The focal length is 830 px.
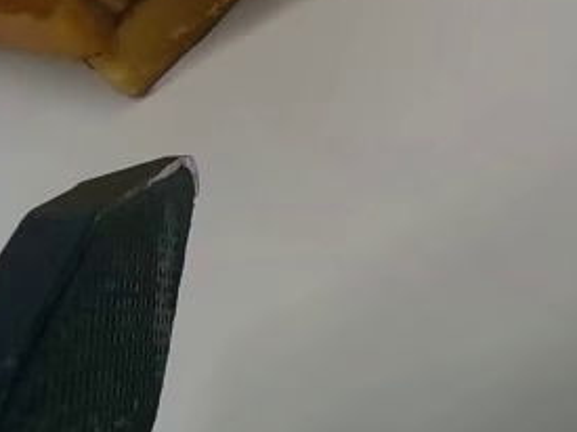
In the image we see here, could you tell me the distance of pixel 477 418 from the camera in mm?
130

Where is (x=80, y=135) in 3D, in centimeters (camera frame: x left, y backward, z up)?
(4.9, -20.8, 2.0)

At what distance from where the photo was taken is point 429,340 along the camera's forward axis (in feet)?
0.464

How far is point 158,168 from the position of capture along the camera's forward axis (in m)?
0.096

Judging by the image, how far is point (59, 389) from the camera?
0.070 metres

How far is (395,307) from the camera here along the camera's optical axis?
0.482ft

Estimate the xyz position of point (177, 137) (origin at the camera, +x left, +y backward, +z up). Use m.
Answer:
(0.025, -0.197, 0.018)

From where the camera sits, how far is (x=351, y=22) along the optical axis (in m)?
0.195

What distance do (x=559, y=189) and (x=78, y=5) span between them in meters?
0.110

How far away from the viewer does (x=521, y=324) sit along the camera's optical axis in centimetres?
13.8

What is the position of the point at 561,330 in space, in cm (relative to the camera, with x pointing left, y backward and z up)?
(-4.4, -13.4, -1.9)

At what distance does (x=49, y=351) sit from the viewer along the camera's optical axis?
69 mm

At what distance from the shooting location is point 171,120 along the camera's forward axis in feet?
0.655
